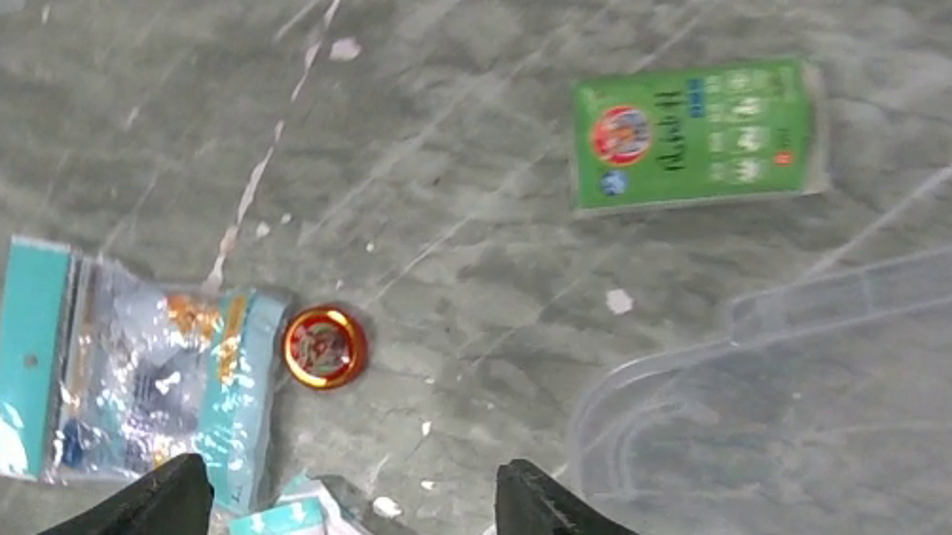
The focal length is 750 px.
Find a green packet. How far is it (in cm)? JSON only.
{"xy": [727, 131], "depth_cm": 18.6}
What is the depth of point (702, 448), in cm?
21.5
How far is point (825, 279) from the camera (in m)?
0.204
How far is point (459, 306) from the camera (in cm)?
22.6
